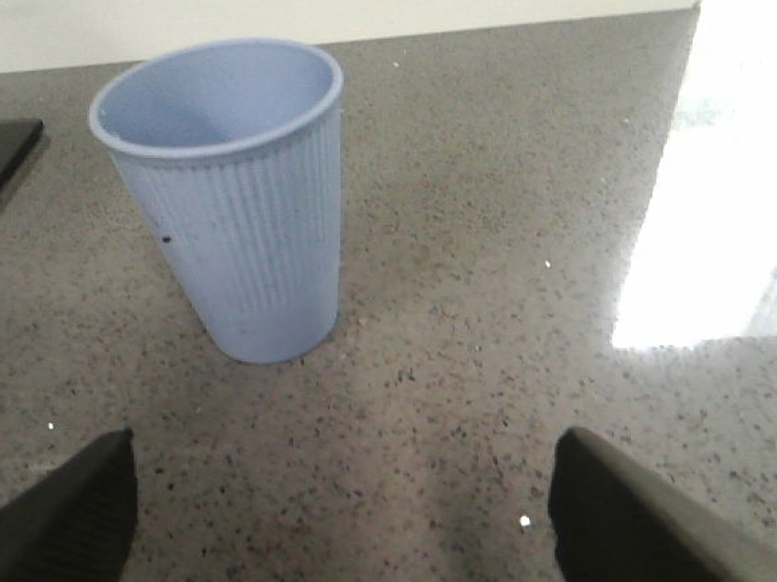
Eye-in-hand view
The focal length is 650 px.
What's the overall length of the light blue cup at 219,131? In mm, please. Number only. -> 113
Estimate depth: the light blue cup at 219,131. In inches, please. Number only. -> 10
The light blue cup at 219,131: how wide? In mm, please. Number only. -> 69
